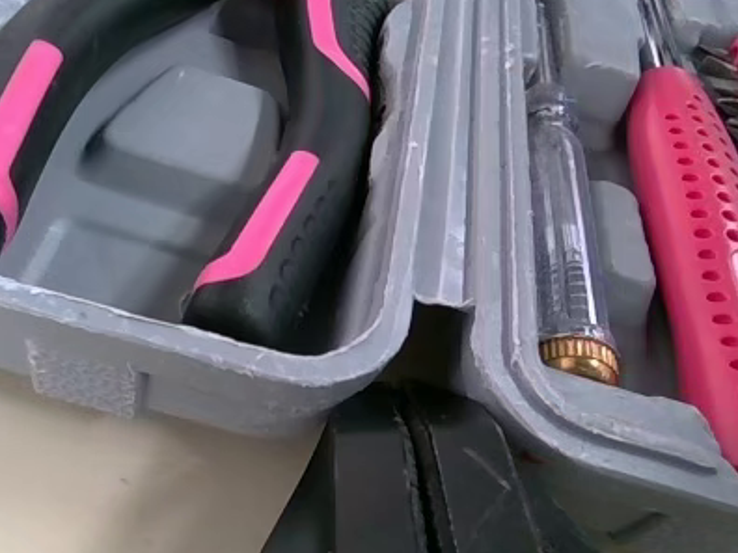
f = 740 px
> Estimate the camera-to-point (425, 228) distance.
Roughly 9.6 cm.
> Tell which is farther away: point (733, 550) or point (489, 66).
Point (489, 66).
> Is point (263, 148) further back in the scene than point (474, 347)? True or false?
True.
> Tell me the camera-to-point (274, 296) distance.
Roughly 8.2 cm.
